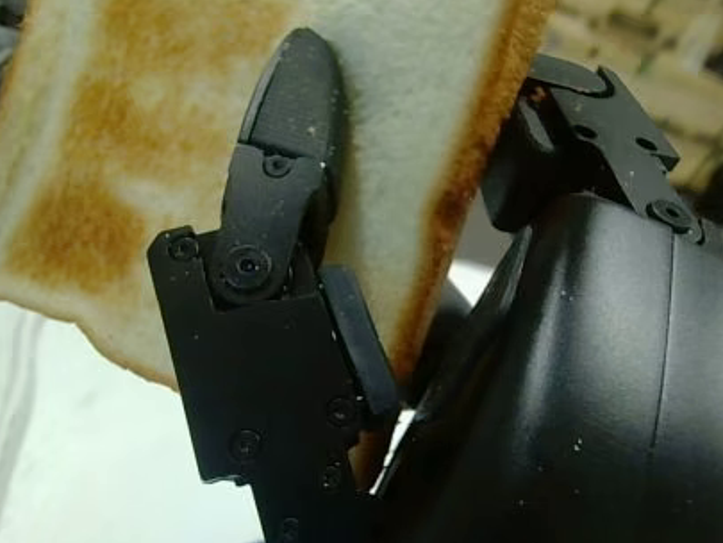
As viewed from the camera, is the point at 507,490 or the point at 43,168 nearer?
the point at 507,490

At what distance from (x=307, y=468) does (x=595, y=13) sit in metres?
3.508

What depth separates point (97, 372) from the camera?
343 mm

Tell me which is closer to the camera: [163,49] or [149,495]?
[163,49]

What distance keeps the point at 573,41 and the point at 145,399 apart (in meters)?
3.328

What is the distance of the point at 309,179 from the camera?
8.4cm

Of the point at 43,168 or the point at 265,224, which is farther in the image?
the point at 43,168

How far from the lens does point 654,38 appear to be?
3.003 meters

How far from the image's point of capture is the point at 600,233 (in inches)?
2.83

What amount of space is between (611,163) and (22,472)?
319 mm

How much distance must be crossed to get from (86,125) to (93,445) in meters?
0.237

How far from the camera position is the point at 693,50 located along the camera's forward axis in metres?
2.991

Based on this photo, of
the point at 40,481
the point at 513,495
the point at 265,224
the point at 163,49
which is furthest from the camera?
the point at 40,481

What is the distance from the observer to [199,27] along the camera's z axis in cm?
12.5

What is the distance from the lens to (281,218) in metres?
0.079

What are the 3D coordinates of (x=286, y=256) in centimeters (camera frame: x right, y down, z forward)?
(-1.0, -0.2, 7.6)

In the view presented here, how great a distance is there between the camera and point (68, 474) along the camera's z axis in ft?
0.947

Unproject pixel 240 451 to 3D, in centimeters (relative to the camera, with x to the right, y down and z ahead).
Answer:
(-1.6, 2.3, 6.8)

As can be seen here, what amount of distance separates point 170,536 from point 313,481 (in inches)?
9.96

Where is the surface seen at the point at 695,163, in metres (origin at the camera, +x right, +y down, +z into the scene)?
(2.029, -0.657, 3.212)

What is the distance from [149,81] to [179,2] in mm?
18

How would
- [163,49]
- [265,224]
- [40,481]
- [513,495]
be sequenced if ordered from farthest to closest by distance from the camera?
[40,481] > [163,49] > [265,224] > [513,495]

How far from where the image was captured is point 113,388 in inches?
13.30
